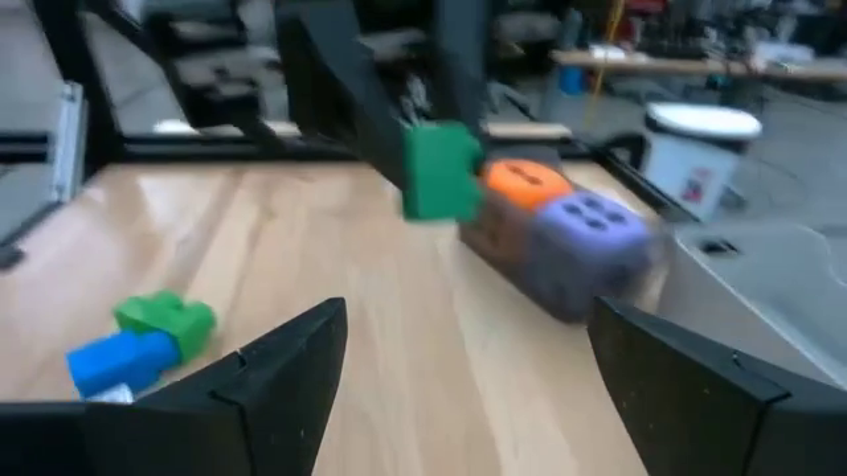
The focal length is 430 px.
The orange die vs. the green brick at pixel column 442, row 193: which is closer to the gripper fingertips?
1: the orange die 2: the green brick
2

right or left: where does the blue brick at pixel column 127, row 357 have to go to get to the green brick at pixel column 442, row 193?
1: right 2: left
1

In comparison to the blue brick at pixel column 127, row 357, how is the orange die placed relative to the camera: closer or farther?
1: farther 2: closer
1

